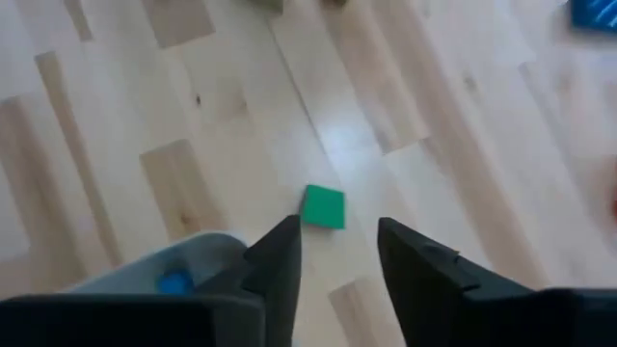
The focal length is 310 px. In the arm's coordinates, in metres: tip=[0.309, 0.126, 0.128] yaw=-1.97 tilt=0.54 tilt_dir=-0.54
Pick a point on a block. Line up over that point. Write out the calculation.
Block: pixel (324, 208)
Spot straight below the gripper: (314, 229)
Error right in the picture ≈ 0.007 m
Error up in the picture ≈ 0.016 m
Picture right, in the arm's axes = (cos(yaw), sin(yaw)) = (cos(-1.97), sin(-1.97)) = (-0.389, -0.921)
Picture up, in the arm's axes = (-sin(yaw), cos(yaw)) = (0.921, -0.389)
Move = error right × picture right + error up × picture up = 0.007 × (-0.389, -0.921) + 0.016 × (0.921, -0.389) = (0.012, -0.013) m
Target = tip + move = (0.309, 0.126) + (0.012, -0.013) = (0.321, 0.113) m
Distance to move = √(0.012² + (-0.013)²) = 0.018 m
Lined up to begin with (within 0.02 m)? 0.018 < 0.02, so yes
